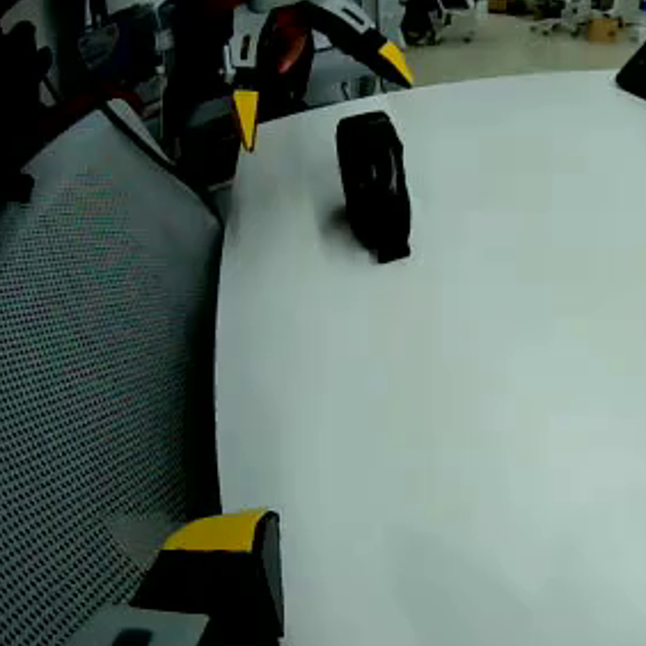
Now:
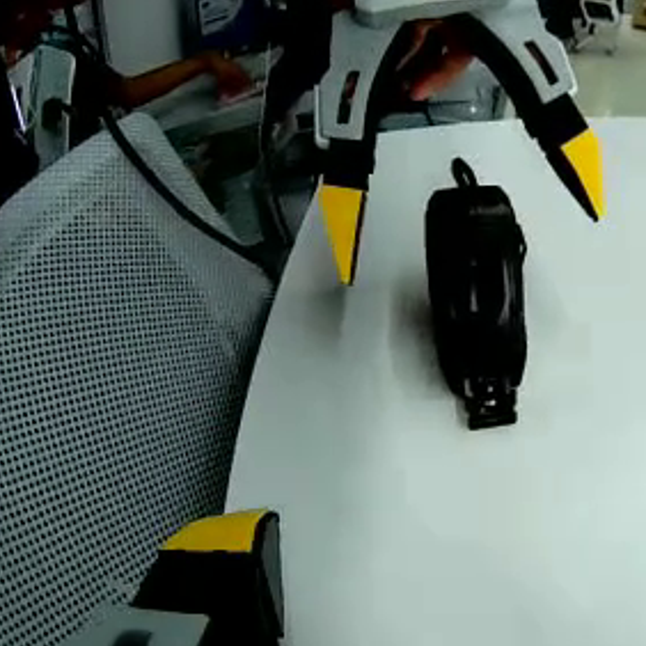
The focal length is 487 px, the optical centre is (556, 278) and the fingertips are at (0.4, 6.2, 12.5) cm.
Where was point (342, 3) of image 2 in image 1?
[240, 1]
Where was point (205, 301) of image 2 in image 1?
[177, 228]
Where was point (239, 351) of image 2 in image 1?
[204, 269]
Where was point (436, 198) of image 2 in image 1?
[342, 124]
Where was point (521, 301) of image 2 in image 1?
[404, 173]
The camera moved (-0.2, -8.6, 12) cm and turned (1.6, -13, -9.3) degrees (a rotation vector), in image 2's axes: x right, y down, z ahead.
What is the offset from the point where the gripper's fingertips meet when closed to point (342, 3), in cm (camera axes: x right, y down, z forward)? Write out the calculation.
Same point in image 1: (240, 1)
Lens distortion: too large to triangulate
Depth ≈ 19.4 cm
Right of the camera ≈ -10.5 cm
Down from the camera ≈ -13.5 cm
From the fingertips = (right, down, depth) − fingertips = (-10.5, -13.5, 19.4) − (0.4, 6.2, 12.5) = (-10.9, -19.7, 6.9) cm
Between the fingers? no
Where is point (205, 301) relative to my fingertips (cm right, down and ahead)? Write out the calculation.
Same point in image 1: (177, 228)
Lens distortion: too large to triangulate
Depth ≈ 24.6 cm
Right of the camera ≈ -21.9 cm
Down from the camera ≈ 1.4 cm
From the fingertips = (right, down, depth) − fingertips = (-21.9, 1.4, 24.6) − (0.4, 6.2, 12.5) = (-22.3, -4.8, 12.1) cm
Between the fingers? no
